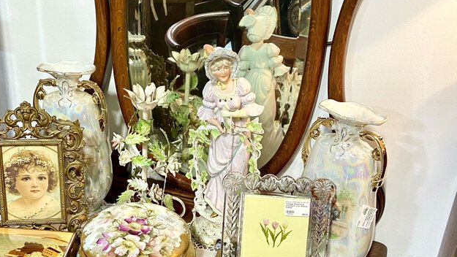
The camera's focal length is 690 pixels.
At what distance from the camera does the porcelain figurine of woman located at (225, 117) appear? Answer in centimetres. ~118.8 centimetres.
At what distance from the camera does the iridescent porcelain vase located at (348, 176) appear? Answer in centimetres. ~115.0 centimetres.
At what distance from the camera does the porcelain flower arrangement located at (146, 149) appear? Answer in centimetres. ~128.4 centimetres.
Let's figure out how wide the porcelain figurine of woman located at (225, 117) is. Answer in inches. ~4.0 inches.
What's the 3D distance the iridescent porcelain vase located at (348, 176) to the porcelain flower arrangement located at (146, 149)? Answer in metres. ~0.369 metres.
